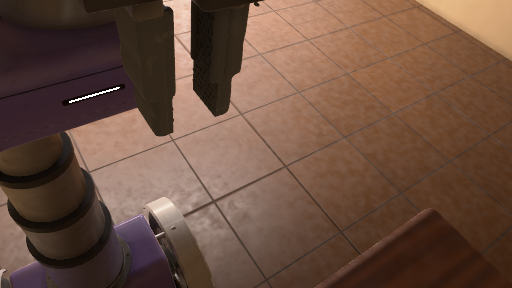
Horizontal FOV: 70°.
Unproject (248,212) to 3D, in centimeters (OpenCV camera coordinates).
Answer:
(-3.1, 28.1, 150.3)

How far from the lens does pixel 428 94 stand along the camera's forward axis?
2.181 meters

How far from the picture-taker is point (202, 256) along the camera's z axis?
1020 mm

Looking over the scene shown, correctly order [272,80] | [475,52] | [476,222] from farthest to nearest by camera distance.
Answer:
[475,52] > [272,80] > [476,222]

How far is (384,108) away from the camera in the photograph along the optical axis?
6.709 feet

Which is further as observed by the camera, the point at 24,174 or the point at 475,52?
the point at 475,52

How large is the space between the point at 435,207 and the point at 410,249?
1.205 m

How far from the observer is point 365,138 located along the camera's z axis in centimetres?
187.1

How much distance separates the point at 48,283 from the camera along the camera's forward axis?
0.876 meters

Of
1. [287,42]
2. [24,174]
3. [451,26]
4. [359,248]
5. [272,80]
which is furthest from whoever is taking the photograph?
[451,26]

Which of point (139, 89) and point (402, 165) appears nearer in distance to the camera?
point (139, 89)

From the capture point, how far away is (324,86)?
6.899 ft

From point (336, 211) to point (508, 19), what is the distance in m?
1.997

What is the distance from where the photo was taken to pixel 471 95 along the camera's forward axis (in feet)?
7.319

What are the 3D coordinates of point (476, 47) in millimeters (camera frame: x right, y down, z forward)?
(1572, -688, 2615)

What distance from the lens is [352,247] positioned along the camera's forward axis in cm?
146.1

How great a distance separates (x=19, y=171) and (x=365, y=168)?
4.867ft

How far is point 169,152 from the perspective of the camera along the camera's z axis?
1.651 metres

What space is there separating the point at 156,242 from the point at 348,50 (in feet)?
6.087

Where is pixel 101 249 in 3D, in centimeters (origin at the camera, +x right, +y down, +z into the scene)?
(-31.9, 21.8, 75.8)

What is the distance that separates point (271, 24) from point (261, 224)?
1.498 metres

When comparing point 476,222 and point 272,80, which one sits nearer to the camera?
point 476,222

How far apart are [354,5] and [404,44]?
21.01 inches
